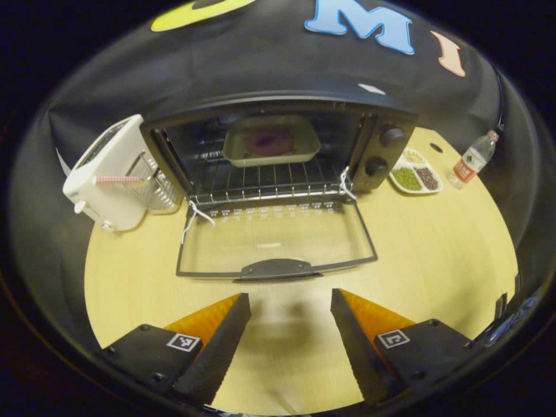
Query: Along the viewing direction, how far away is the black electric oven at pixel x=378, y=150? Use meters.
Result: About 0.219 m.
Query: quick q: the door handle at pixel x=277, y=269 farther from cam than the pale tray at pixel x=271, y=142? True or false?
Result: False.
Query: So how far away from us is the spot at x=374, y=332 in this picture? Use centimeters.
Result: About 6.8 cm.
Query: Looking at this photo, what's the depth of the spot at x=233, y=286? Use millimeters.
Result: About 237 mm.
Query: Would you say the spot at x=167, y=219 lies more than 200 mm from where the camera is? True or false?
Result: True.
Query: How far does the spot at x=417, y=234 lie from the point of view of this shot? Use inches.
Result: About 10.4 in.
